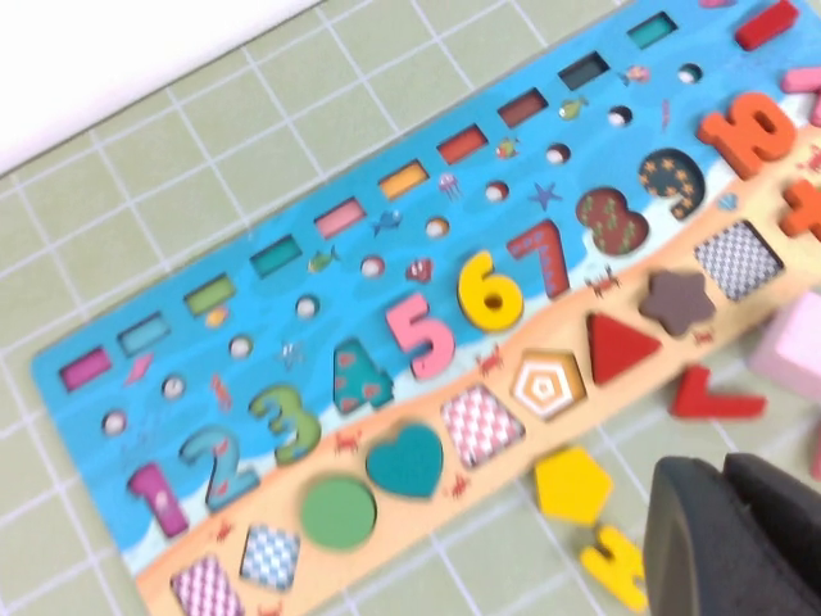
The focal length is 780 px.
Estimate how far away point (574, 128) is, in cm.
42.1
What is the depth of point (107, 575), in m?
0.364
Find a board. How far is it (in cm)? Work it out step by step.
Position in the image: (280, 416)
Endpoints: (386, 151), (560, 446)
Apparent size = √((560 − 386)² + (446 − 151)²) = 342 px
True size ≈ 17.8 cm
Depth = focal length × true size ÷ apparent size = 780 × 17.8 ÷ 342 = 40.6 cm
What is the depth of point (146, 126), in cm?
43.3
